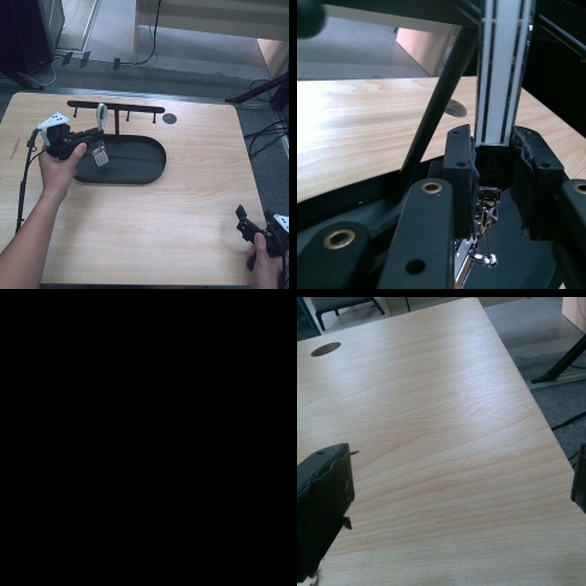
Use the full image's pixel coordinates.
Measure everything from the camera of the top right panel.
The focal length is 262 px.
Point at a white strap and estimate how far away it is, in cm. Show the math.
Position in the image: (503, 72)
Opposite edges: (478, 71), (523, 75)
Span in pixels = √((523 − 478)² + (75 − 71)²) = 45 px
Actual span ≈ 1.5 cm
Distance = focal length × actual span / span in pixels = 262 × 1.5 / 45 = 8.7 cm
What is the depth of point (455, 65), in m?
0.154
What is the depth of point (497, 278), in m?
0.224
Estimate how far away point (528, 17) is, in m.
0.083
